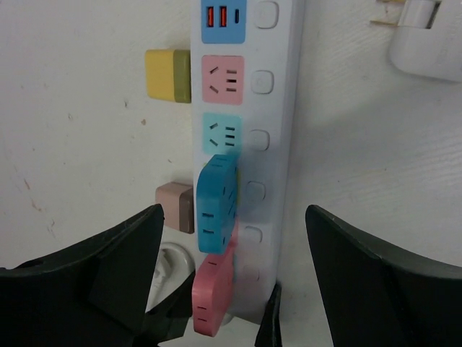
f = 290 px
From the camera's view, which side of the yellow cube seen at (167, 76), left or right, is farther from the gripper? Left
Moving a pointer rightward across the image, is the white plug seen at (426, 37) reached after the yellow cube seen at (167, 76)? Yes
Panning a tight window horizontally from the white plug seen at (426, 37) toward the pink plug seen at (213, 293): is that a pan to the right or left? Left
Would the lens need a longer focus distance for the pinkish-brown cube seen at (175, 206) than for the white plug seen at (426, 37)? Yes
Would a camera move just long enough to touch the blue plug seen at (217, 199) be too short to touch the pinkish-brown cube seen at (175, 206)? Yes
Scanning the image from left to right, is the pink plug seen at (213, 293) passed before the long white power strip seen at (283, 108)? Yes
